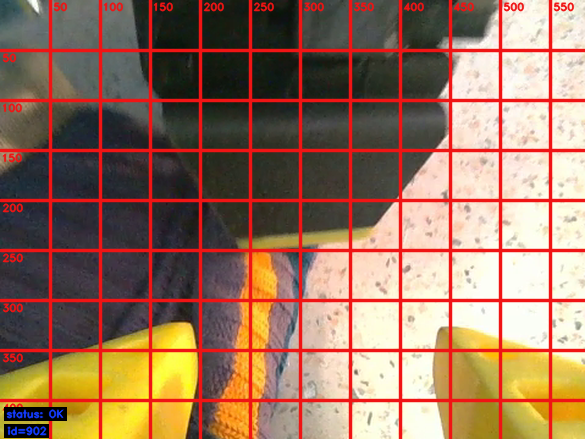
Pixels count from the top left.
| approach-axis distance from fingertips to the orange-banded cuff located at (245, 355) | 1.1 centimetres |
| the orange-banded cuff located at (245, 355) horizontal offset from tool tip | left: 1.6 centimetres |
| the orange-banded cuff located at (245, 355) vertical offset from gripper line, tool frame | down: 1.3 centimetres |
